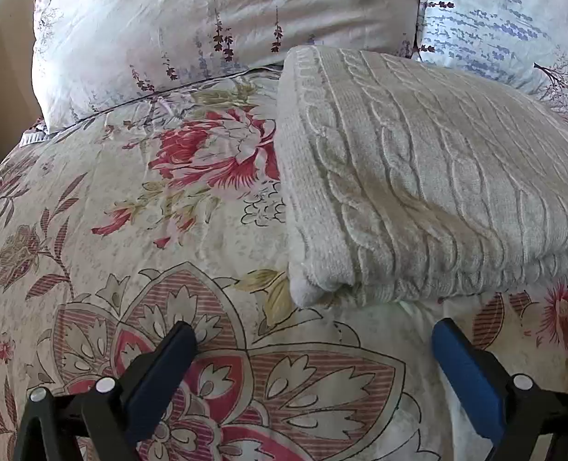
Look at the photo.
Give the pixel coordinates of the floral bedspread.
[132, 231]
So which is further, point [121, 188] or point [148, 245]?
Point [121, 188]
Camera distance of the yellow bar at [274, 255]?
No yellow bar in view
